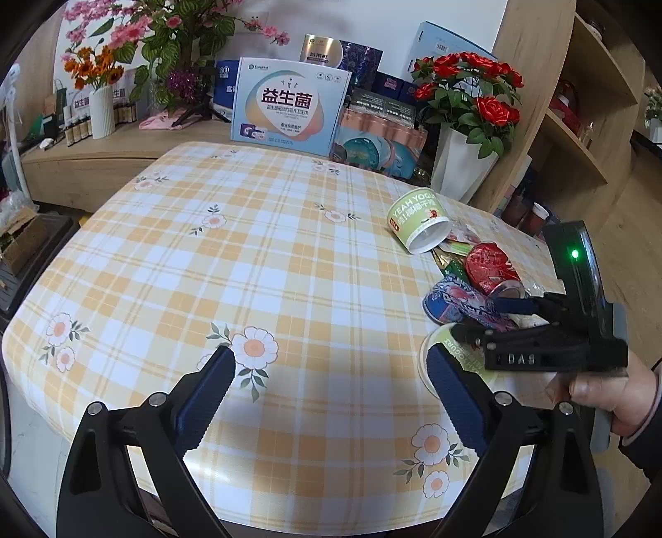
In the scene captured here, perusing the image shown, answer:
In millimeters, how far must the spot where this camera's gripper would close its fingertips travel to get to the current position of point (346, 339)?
101

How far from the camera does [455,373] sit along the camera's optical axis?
8.4 centimetres

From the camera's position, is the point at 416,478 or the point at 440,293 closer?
the point at 416,478

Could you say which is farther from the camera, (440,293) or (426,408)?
(440,293)

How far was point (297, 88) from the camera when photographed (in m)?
0.480

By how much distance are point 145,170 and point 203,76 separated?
0.497 meters

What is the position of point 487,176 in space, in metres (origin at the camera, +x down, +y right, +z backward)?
(-0.278, 0.444, -0.576)

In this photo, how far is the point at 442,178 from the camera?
58.5 centimetres

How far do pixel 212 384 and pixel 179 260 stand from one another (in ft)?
0.662

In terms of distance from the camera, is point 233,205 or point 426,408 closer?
point 426,408

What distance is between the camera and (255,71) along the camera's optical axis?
445 mm

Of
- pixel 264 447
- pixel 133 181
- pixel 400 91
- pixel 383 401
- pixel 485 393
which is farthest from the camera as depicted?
pixel 400 91

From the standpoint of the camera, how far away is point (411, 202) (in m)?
0.304

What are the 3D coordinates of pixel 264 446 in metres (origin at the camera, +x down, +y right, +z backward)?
(0.121, -0.046, -0.147)

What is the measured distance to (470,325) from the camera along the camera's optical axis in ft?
0.689

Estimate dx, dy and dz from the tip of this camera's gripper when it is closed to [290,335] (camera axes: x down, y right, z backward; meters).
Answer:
(0.018, -0.034, -0.086)

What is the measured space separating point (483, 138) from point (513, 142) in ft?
0.552

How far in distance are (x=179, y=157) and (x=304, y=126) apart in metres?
0.309

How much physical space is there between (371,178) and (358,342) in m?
0.384

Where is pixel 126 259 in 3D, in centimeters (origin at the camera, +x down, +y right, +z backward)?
(-1.7, -22.7, -21.9)

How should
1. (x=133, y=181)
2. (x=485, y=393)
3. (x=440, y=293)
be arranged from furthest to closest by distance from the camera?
(x=133, y=181) > (x=440, y=293) > (x=485, y=393)

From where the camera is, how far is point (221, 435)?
14.3cm

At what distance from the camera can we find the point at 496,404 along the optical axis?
2.43 inches

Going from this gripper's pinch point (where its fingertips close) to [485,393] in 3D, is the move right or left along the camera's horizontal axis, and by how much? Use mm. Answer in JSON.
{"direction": "right", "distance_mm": 55}

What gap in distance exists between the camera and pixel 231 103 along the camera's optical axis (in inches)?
25.38

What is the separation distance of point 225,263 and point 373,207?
26.3cm

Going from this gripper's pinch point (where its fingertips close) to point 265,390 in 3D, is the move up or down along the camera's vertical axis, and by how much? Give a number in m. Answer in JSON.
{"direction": "down", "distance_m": 0.054}
